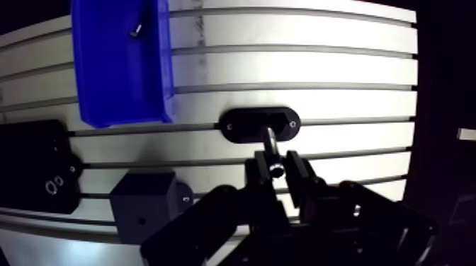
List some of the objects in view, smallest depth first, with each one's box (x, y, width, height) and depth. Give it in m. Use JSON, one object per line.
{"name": "black block", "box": [110, 173, 83, 71], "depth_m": 0.306}
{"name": "blue plastic bin", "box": [72, 0, 102, 128], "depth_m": 0.322}
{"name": "black oval mount", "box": [219, 107, 82, 37], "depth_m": 0.343}
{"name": "small metal bolt", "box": [45, 180, 12, 15], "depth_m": 0.366}

